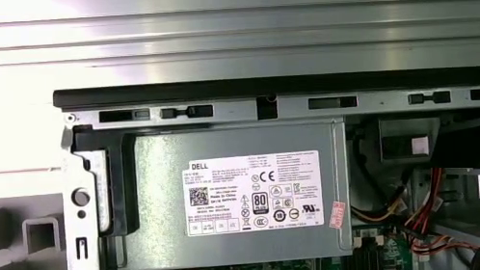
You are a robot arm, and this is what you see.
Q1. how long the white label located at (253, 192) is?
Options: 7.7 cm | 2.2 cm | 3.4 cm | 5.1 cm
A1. 7.7 cm

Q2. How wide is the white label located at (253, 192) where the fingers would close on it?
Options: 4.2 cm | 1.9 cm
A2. 4.2 cm

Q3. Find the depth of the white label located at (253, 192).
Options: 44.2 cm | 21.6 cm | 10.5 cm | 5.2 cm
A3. 21.6 cm

